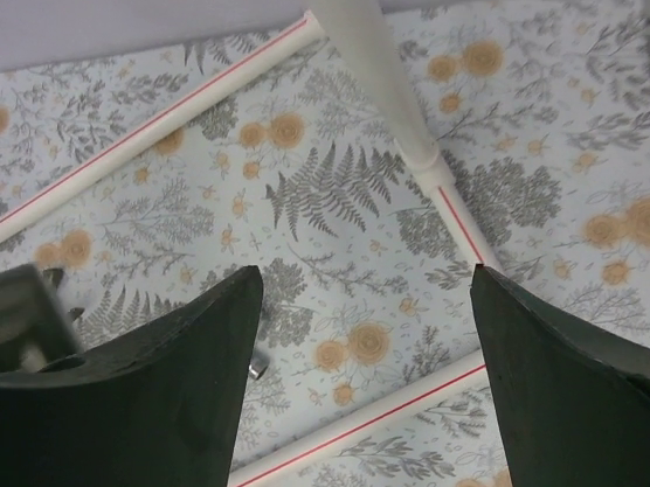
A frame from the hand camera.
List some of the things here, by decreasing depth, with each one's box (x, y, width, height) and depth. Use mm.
- white tube: [0, 13, 324, 229], 485 mm
- white tube: [401, 152, 101, 119], 417 mm

